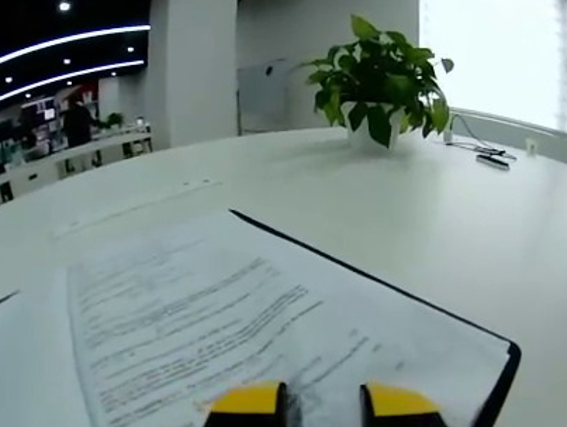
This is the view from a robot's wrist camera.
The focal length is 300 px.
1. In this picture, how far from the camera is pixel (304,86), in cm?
284.3
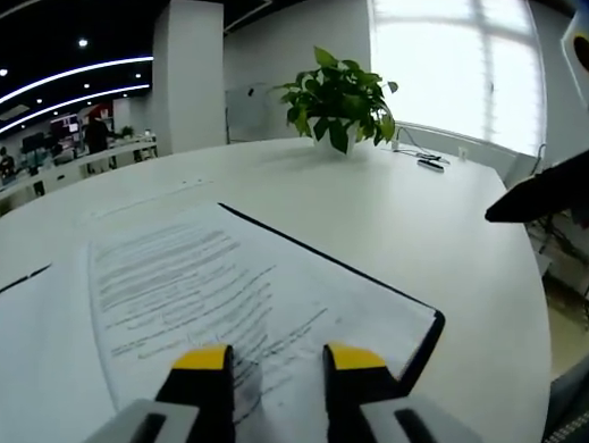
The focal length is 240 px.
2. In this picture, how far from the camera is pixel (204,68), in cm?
223.7
